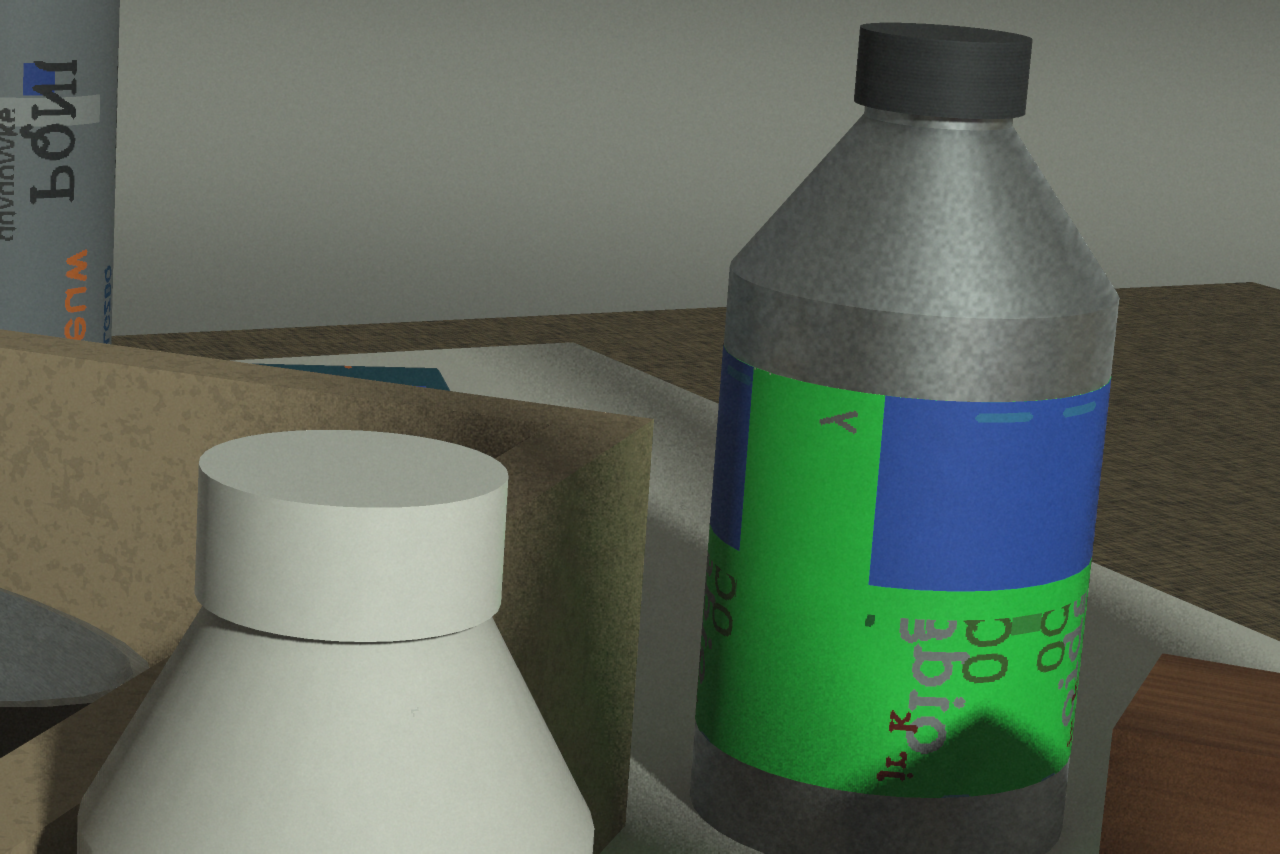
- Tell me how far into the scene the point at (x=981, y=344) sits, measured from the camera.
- roughly 47.3 centimetres
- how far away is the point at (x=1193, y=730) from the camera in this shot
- roughly 40.2 centimetres
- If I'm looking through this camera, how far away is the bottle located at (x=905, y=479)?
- roughly 47.8 centimetres
